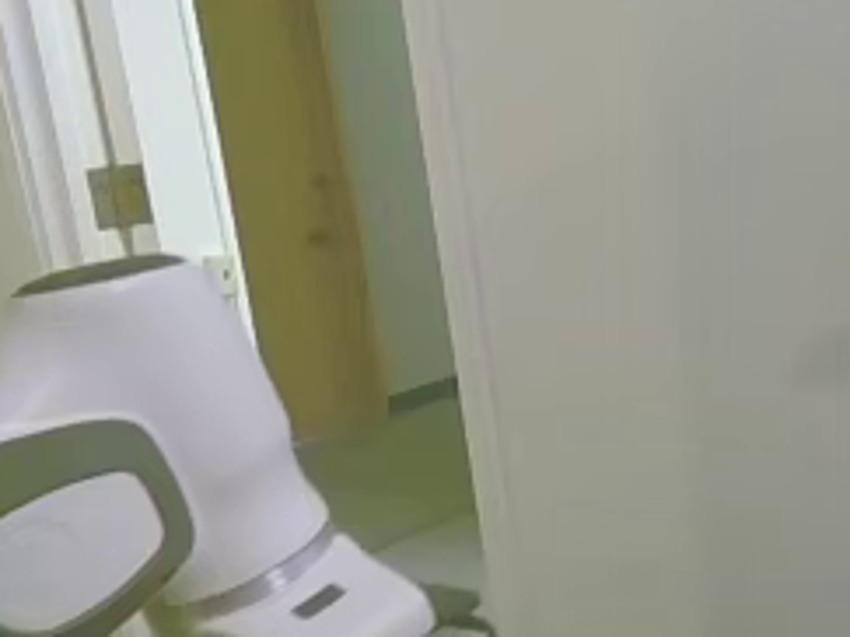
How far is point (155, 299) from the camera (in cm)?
51.6
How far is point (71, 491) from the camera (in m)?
0.48
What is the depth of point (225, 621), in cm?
54.7
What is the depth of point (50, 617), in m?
0.48
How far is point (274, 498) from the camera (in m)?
0.55
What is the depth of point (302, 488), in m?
0.57
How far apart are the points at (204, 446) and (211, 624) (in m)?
0.07
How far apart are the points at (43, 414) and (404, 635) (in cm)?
15.7
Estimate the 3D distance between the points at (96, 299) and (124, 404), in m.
0.04
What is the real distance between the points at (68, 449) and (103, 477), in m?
0.01
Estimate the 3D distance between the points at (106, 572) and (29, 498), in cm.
3.9
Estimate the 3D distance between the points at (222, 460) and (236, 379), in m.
0.03
